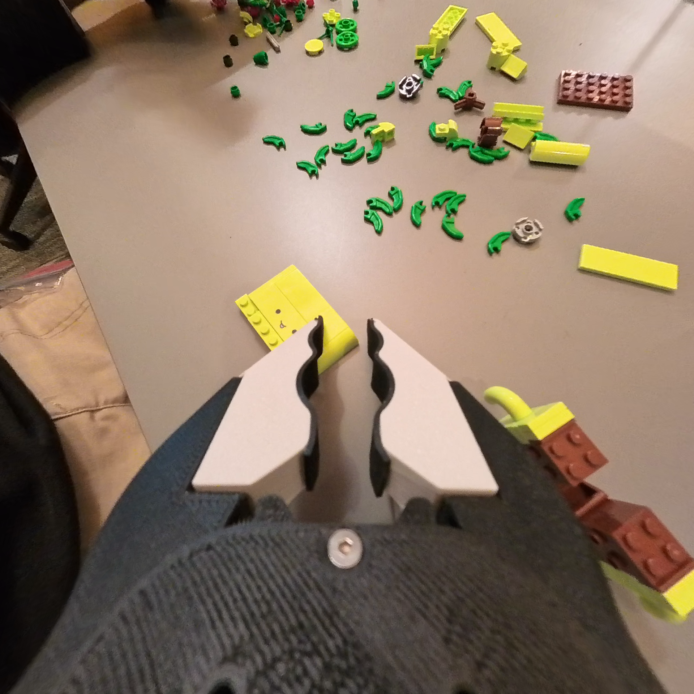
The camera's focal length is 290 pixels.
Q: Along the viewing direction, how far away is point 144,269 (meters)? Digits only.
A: 0.187
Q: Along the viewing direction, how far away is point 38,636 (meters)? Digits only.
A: 0.133
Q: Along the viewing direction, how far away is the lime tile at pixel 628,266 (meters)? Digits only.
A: 0.164
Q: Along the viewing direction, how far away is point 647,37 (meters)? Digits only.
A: 0.228
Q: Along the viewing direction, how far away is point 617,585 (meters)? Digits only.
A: 0.121
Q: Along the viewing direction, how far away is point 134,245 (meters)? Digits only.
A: 0.193
